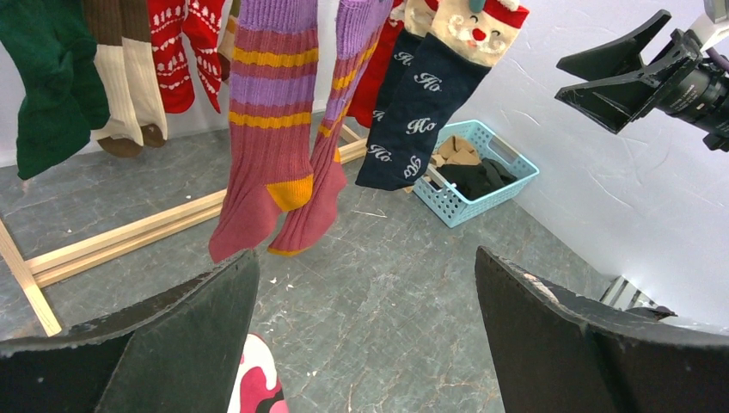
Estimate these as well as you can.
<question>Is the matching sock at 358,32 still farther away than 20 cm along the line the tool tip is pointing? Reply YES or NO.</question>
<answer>NO.</answer>
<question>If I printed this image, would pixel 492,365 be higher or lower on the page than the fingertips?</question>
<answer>Lower.</answer>
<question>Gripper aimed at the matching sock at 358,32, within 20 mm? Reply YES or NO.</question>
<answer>YES.</answer>
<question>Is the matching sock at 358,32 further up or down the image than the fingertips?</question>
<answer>Up.</answer>
